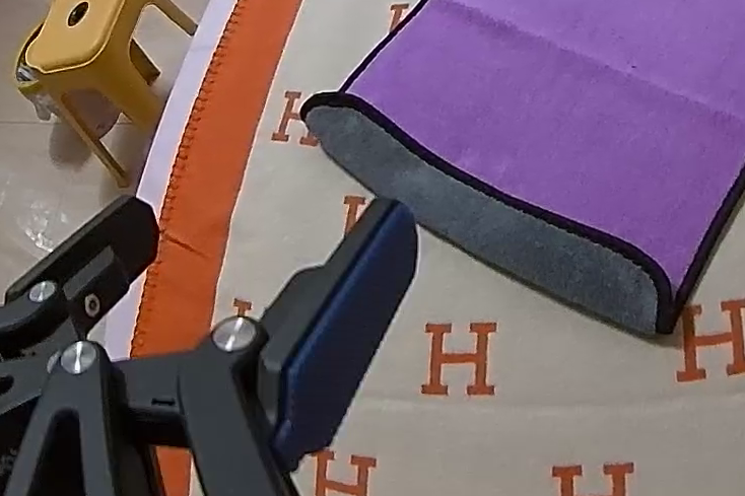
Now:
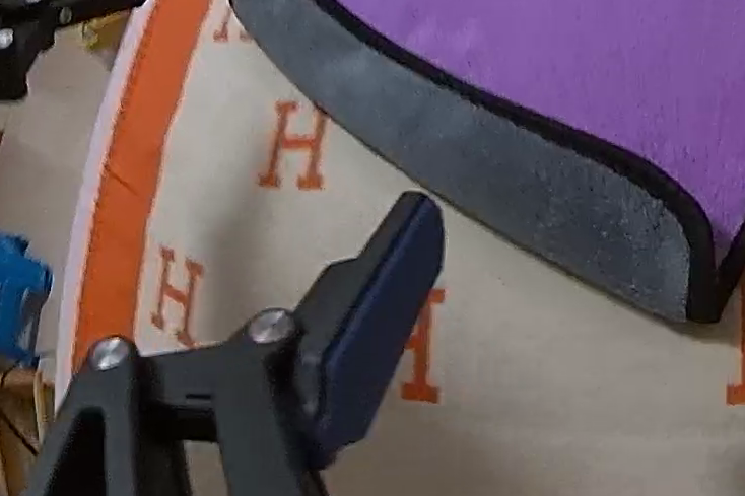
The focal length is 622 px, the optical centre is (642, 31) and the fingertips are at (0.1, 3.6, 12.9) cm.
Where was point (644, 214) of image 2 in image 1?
[631, 274]
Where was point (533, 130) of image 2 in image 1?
[559, 226]
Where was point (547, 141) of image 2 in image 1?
[570, 233]
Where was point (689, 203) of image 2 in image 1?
[657, 268]
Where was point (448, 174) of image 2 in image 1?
[504, 254]
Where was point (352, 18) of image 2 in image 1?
[414, 143]
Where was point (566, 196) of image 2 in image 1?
[585, 264]
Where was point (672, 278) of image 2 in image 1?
[647, 310]
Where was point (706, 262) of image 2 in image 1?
[667, 300]
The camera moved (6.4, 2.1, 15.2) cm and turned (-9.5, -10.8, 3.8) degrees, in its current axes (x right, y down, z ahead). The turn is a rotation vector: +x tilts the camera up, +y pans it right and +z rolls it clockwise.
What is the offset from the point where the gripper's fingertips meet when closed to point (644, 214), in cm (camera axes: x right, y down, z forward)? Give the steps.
In image 1: (631, 274)
Lens distortion: small
With the camera's turn undone = (631, 274) rotated by (9.5, 10.8, -3.8) degrees = (760, 160)
Parallax in x = 760 - 644 = 116 px
Pixels from centre = 760 - 642 = 118 px
Depth = (focal length * move right - pixels from centre * move ahead) / parallax = (622 * 6.4 - 118 * 15.2) / 116 = (3980.8 - 1793.6) / 116 = 2187.2 / 116 = 18.9 cm
Right of the camera = (x - centre x) * depth / focal length = (644 - 642) * 18.9 / 622 = 0.1 cm
Down from the camera = (y - centre y) * depth / focal length = (214 - 31) * 18.9 / 622 = 5.6 cm
From the fingertips = (right, down, depth) - fingertips = (0.1, 5.6, 18.9) - (0.1, 3.6, 12.9) = (0.0, 2.0, 6.0) cm
Would the fingertips close on that exact spot? no
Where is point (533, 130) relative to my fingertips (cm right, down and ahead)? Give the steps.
In image 1: (559, 226)
Lens distortion: small
With the camera's turn undone = (559, 226) rotated by (9.5, 10.8, -3.8) degrees = (687, 117)
Parallax in x = 687 - 533 = 154 px
Pixels from centre = 687 - 642 = 45 px
Depth = (focal length * move right - pixels from centre * move ahead) / parallax = (622 * 6.4 - 45 * 15.2) / 154 = (3980.8 - 684) / 154 = 3296.8 / 154 = 21.4 cm
Right of the camera = (x - centre x) * depth / focal length = (533 - 642) * 21.4 / 622 = -3.8 cm
Down from the camera = (y - centre y) * depth / focal length = (130 - 31) * 21.4 / 622 = 3.4 cm
From the fingertips = (right, down, depth) - fingertips = (-3.8, 3.4, 21.4) - (0.1, 3.6, 12.9) = (-3.9, -0.2, 8.5) cm
Would the fingertips close on that exact spot? no
